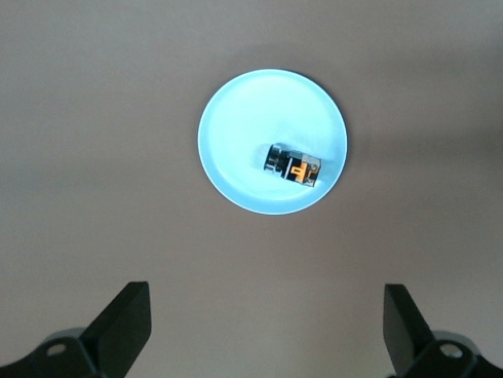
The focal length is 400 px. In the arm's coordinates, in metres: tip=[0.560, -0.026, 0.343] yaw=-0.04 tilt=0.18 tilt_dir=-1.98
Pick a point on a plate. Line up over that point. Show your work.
Plate: at (237, 125)
Where the gripper would land: (300, 136)
Offset right in the picture ≈ -0.080 m
Offset up in the picture ≈ 0.014 m
Picture right, in the arm's axes = (cos(yaw), sin(yaw)) = (cos(-0.04), sin(-0.04)) = (0.999, -0.040)
Picture up, in the arm's axes = (-sin(yaw), cos(yaw)) = (0.040, 0.999)
Move = offset right × picture right + offset up × picture up = -0.080 × (0.999, -0.040) + 0.014 × (0.040, 0.999) = (-0.079, 0.017) m
Goal = tip + move = (0.560, -0.026) + (-0.079, 0.017) = (0.481, -0.009) m
Distance to move = √((-0.079)² + 0.017²) = 0.081 m
Lined up to begin with (within 0.02 m)? 0.081 ≥ 0.02, so no
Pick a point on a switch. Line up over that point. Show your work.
Switch: at (294, 164)
Where the gripper would land: (300, 136)
Offset right in the picture ≈ -0.008 m
Offset up in the picture ≈ -0.028 m
Picture right, in the arm's axes = (cos(yaw), sin(yaw)) = (cos(-0.04), sin(-0.04)) = (0.999, -0.040)
Picture up, in the arm's axes = (-sin(yaw), cos(yaw)) = (0.040, 0.999)
Move = offset right × picture right + offset up × picture up = -0.008 × (0.999, -0.040) + (-0.028) × (0.040, 0.999) = (-0.009, -0.028) m
Goal = tip + move = (0.560, -0.026) + (-0.009, -0.028) = (0.551, -0.054) m
Distance to move = √((-0.009)² + (-0.028)²) = 0.029 m
Lined up to begin with (within 0.02 m)? 0.029 ≥ 0.02, so no
